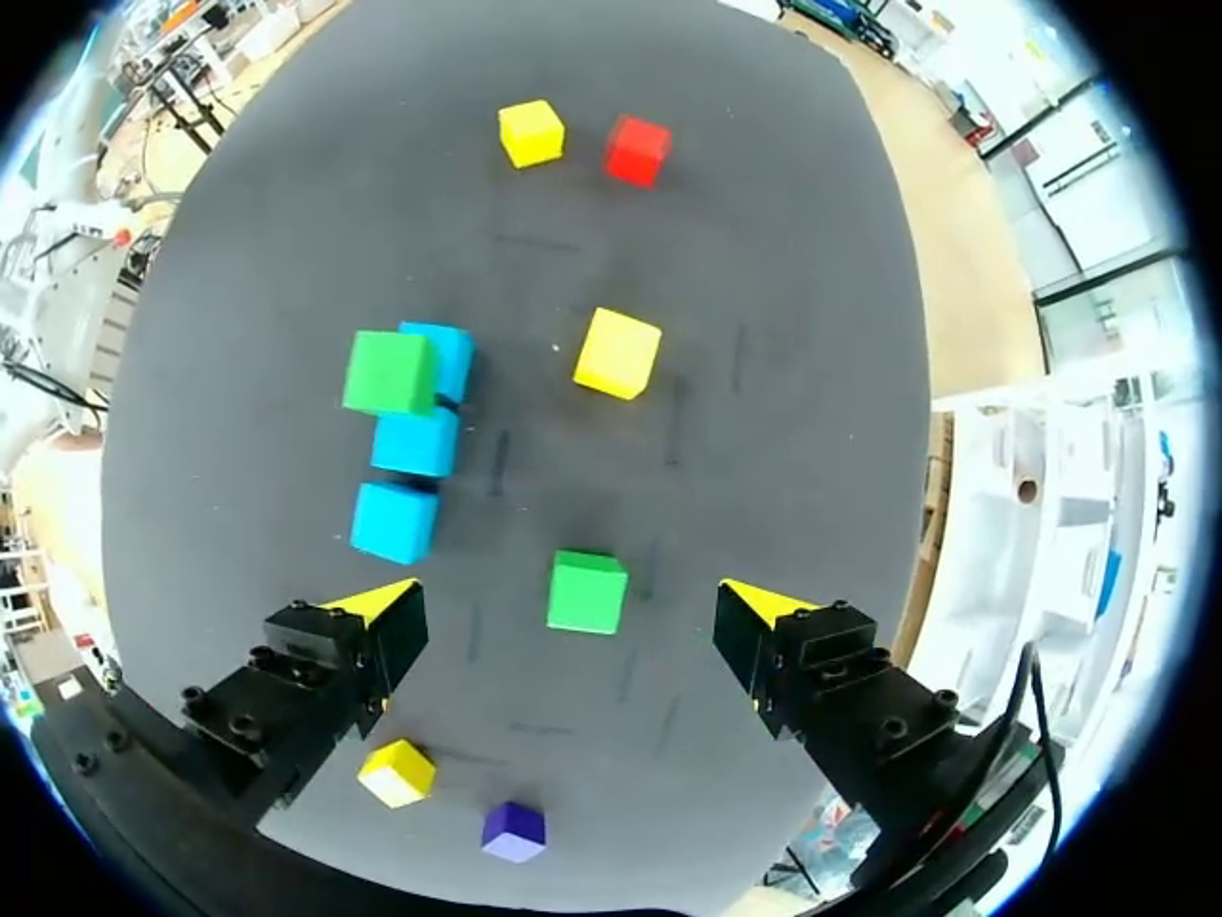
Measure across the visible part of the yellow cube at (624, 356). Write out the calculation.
Physical span ≈ 3.1 cm
Edge pixels: (585, 344), (652, 366)
Span in pixels = √((652 − 585)² + (366 − 344)²) = 71 px
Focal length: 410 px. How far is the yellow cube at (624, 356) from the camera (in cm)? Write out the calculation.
Depth = focal length × physical span / span in pixels = 410 × 3.1 / 71 = 17.9 cm
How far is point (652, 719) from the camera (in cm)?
19.4
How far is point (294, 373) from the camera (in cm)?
18.5
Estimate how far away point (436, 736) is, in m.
0.180
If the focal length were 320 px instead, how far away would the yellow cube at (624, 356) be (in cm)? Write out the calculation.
Depth = focal length × physical span / span in pixels = 320 × 3.1 / 71 = 14.0 cm
